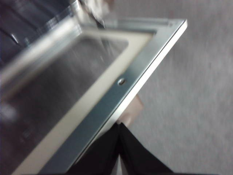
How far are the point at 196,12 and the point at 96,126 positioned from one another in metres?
0.36

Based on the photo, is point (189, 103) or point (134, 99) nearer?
point (134, 99)

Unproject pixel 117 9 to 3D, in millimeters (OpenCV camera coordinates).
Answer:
(-4, -153, 324)

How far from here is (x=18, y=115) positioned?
0.23 metres

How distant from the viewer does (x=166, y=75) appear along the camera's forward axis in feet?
0.96

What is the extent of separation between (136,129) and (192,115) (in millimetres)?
102

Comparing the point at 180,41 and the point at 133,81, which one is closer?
the point at 133,81

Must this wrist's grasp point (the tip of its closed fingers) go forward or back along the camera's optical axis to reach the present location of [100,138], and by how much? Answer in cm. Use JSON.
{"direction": "back", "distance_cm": 2.5}

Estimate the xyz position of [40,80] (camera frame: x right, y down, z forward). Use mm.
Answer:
(-119, -12, 252)

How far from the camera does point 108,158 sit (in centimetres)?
8.1

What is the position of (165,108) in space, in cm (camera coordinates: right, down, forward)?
(7.6, 3.4, 27.4)

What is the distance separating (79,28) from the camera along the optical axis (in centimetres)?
26.5

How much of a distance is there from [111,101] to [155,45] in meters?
0.06

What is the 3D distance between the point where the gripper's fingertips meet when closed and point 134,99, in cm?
2.3

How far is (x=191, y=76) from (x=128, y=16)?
0.17 metres

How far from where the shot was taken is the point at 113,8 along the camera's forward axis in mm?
323

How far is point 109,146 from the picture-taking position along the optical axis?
0.09 meters

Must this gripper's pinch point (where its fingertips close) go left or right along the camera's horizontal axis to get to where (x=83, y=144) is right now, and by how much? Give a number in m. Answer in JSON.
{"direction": "left", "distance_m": 0.023}

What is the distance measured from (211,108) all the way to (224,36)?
168 mm

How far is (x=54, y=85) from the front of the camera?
25.4 cm

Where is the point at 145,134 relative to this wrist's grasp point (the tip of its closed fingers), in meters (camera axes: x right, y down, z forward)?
(0.039, 0.042, 0.132)

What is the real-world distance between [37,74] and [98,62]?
0.10m

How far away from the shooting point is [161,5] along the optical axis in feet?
1.14

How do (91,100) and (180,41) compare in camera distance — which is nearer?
(91,100)

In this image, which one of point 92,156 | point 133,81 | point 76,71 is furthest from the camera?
point 76,71

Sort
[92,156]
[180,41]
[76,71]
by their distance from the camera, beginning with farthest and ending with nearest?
[180,41]
[76,71]
[92,156]

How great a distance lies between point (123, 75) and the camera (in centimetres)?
13.2
